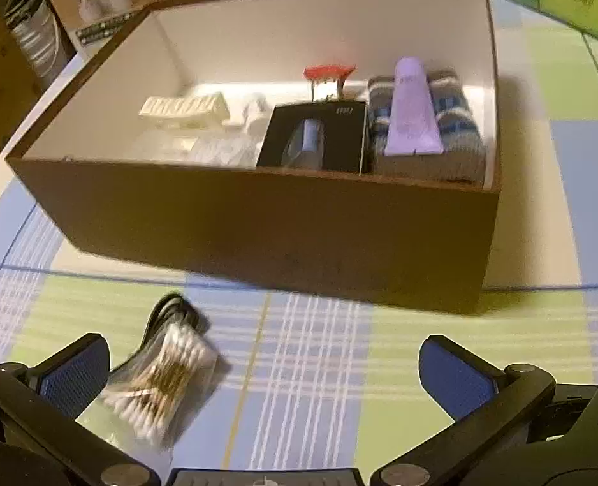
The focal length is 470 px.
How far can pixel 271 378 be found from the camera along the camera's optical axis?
0.299 m

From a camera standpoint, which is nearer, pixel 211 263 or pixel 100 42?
pixel 211 263

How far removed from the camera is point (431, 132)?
1.168ft

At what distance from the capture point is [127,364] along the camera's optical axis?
294 mm

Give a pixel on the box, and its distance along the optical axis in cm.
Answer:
(266, 224), 27.3 cm

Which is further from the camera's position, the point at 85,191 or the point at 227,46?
the point at 227,46

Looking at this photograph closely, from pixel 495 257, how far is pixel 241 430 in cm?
20.5

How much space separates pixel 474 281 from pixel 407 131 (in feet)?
0.489

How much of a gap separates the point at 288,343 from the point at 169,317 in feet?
0.266

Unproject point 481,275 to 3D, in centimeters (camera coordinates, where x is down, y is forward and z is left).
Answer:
(1.9, 25.4, -10.3)

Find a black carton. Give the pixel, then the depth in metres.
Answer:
(317,147), 0.348 metres

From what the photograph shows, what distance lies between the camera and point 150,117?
1.412 ft

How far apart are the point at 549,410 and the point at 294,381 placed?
22.7cm

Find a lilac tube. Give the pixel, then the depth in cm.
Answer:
(413, 115), 36.5 cm

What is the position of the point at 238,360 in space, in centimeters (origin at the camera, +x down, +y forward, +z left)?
(7.9, 31.2, 4.0)

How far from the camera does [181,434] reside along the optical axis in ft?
0.930

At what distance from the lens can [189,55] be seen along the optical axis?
1.598 feet

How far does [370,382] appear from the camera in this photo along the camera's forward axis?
11.16 inches

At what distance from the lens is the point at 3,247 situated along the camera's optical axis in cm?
43.1

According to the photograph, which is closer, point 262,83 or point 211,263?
point 211,263
